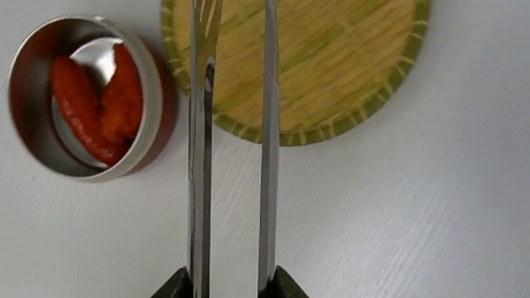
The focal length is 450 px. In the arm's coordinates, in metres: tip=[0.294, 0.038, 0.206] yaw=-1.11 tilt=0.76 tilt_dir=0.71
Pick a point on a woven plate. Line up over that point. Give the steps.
Woven plate: at (344, 38)
Spot straight below the gripper: (292, 206)
Offset right in the image ≈ 0.033 m
Offset up in the image ≈ 0.116 m
Image right, in the arm's axes = (cos(yaw), sin(yaw)) = (cos(-1.11), sin(-1.11)) = (0.445, -0.896)
Image up, in the arm's axes = (-sin(yaw), cos(yaw)) = (0.896, 0.445)
Move = offset right × image right + offset up × image up = 0.033 × (0.445, -0.896) + 0.116 × (0.896, 0.445) = (0.119, 0.022) m
Goal = tip + move = (0.294, 0.038) + (0.119, 0.022) = (0.413, 0.060) m
Length of the move = √(0.119² + 0.022²) = 0.121 m
Lined up before moving (within 0.02 m)? 0.121 ≥ 0.02, so no
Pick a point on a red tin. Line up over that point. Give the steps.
Red tin: at (35, 61)
Spot straight below the gripper: (292, 206)
Offset right in the image ≈ -0.186 m
Offset up in the image ≈ 0.105 m
Image right, in the arm's axes = (cos(yaw), sin(yaw)) = (cos(-1.11), sin(-1.11)) = (0.445, -0.896)
Image up, in the arm's axes = (-sin(yaw), cos(yaw)) = (0.896, 0.445)
Move = offset right × image right + offset up × image up = -0.186 × (0.445, -0.896) + 0.105 × (0.896, 0.445) = (0.011, 0.213) m
Goal = tip + move = (0.294, 0.038) + (0.011, 0.213) = (0.305, 0.251) m
Length of the move = √(0.011² + 0.213²) = 0.213 m
Lined up before moving (within 0.02 m)? 0.213 ≥ 0.02, so no
